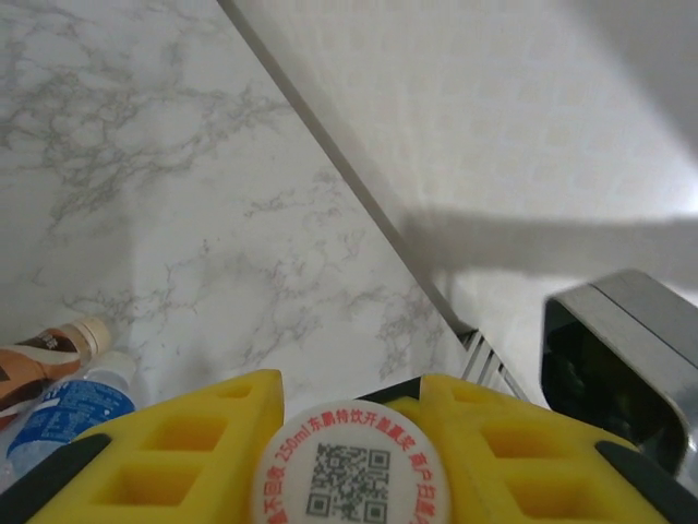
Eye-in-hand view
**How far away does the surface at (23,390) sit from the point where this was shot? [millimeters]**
About 272 mm.

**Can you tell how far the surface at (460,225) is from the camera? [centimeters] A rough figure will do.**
About 66 cm.

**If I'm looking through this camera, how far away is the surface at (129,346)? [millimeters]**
About 364 mm.

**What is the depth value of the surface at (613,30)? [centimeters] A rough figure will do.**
About 46 cm.

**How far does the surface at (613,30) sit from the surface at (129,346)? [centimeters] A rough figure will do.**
About 58 cm.

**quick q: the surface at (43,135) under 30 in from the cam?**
Yes.

